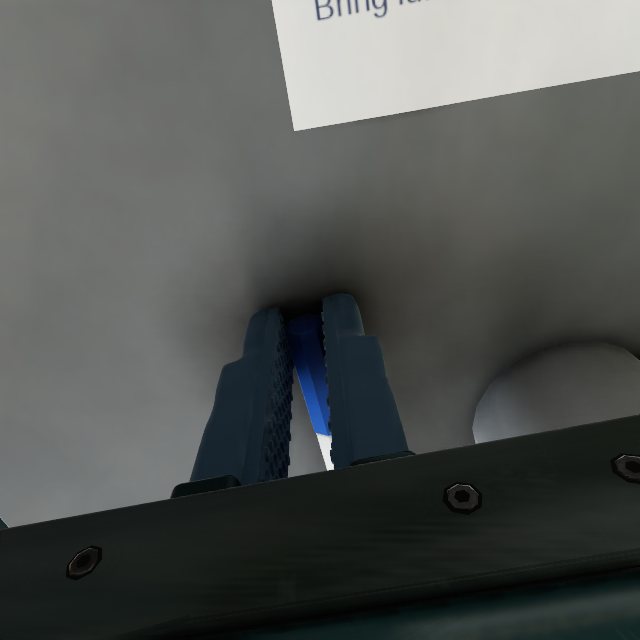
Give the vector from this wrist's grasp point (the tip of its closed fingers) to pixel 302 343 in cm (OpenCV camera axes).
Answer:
(-0.1, 0.5, -1.3)

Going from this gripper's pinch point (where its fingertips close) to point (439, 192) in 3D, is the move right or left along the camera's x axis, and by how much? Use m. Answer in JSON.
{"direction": "right", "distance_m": 0.039}

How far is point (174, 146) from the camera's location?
125 mm

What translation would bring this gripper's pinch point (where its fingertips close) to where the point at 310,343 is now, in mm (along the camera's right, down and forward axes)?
(1, 5, -12)

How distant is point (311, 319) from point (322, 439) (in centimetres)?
4.5

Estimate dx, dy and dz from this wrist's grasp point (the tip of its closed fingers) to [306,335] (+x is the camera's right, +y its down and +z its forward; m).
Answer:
(0.000, 0.002, -0.013)

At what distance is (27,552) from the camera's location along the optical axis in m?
0.06

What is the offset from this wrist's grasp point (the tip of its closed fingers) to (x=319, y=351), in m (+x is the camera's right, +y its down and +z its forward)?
(0.004, 0.007, -0.010)

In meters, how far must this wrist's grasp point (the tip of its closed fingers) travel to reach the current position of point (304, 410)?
0.04

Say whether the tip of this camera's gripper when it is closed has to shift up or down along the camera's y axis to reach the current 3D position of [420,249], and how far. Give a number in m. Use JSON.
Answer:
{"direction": "up", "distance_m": 0.025}

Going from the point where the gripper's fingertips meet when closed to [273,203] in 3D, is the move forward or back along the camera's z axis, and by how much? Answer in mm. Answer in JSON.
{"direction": "back", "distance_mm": 19}

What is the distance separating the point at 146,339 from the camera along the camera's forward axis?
0.15m

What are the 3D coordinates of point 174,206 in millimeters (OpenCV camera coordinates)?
(-43, -33, 133)

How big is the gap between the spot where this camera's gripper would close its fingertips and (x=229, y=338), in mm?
27

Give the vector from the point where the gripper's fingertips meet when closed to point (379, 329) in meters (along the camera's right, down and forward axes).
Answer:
(0.025, 0.001, 0.002)

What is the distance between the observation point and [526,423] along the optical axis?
14.4 cm

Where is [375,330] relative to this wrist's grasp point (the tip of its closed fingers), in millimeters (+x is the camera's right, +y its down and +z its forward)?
(23, 1, 2)

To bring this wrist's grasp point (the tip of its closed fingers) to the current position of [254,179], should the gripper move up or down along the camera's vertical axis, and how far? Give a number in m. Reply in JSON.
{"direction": "up", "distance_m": 0.043}
